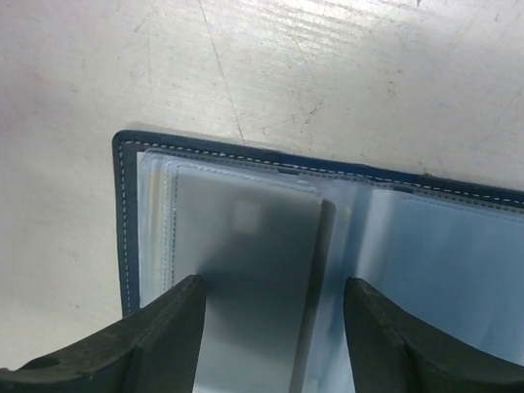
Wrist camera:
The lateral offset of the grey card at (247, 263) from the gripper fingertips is 0.9 centimetres left.
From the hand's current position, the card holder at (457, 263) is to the right.
